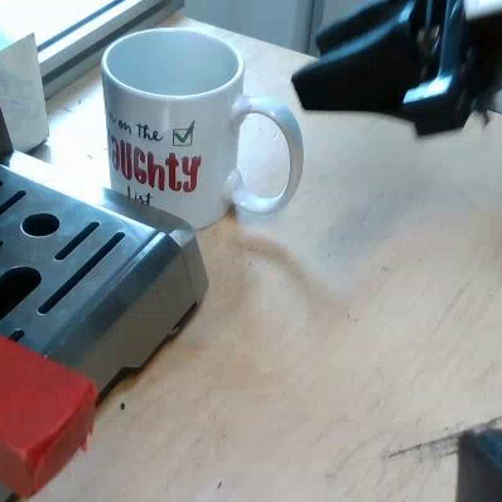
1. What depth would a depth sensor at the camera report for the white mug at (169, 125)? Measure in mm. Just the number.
417
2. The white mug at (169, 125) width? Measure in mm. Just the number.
109
